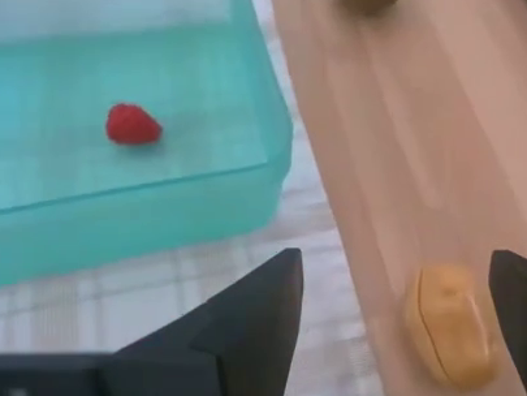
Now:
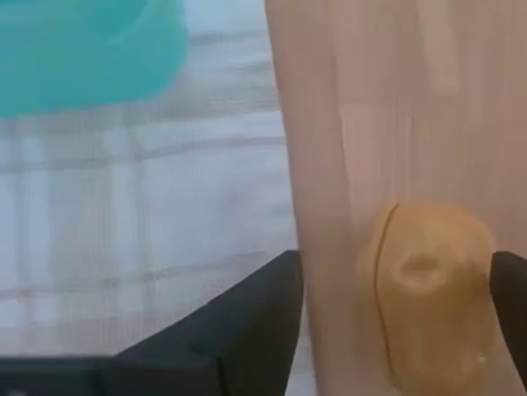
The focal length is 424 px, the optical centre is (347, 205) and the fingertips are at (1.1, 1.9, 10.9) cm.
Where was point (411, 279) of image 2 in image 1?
[446, 301]
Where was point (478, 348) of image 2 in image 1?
[490, 341]
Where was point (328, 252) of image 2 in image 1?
[380, 312]
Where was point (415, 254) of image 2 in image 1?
[444, 288]
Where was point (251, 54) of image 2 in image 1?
[315, 198]
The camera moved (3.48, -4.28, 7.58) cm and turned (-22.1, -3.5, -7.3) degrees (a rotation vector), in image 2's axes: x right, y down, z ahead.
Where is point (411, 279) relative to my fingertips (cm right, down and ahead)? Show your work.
In image 1: (446, 301)
Lens distortion: small
Without the rotation = (446, 301) rotated by (22.1, 3.5, 7.3) degrees = (469, 149)
Disparity in y = 149 − 279 = -130 px
Pixels from centre = 149 − 205 = -56 px
Depth = (focal length × move down − pixels from centre × move ahead) / disparity = (424 × (-4.28) − (-56) × 7.58) / (-130) = (-1814.72 − (-424.48)) / (-130) = -1390.24 / (-130) = 10.7 cm
Right of the camera = (x − centre x) × depth / focal length = (411 − 347) × 10.7 / 424 = 1.6 cm
Down from the camera = (y − centre y) × depth / focal length = (279 − 205) × 10.7 / 424 = 1.9 cm
From the fingertips = (right, down, depth) − fingertips = (1.6, 1.9, 10.7) − (1.1, 1.9, 10.9) = (0.5, 0.0, -0.2) cm
Between the fingers? yes
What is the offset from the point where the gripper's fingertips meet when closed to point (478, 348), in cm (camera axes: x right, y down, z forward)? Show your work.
In image 1: (490, 341)
Lens distortion: small
Without the rotation = (490, 341) rotated by (22.1, 3.5, 7.3) degrees = (503, 192)
Disparity in y = 192 − 348 = -156 px
Pixels from centre = 192 − 205 = -13 px
Depth = (focal length × move down − pixels from centre × move ahead) / disparity = (424 × (-4.28) − (-13) × 7.58) / (-156) = (-1814.72 − (-98.54)) / (-156) = -1716.18 / (-156) = 11.0 cm
Right of the camera = (x − centre x) × depth / focal length = (478 − 347) × 11.0 / 424 = 3.4 cm
Down from the camera = (y − centre y) × depth / focal length = (348 − 205) × 11.0 / 424 = 3.7 cm
From the fingertips = (right, down, depth) − fingertips = (3.4, 3.7, 11.0) − (1.1, 1.9, 10.9) = (2.3, 1.8, 0.1) cm
Between the fingers? maybe
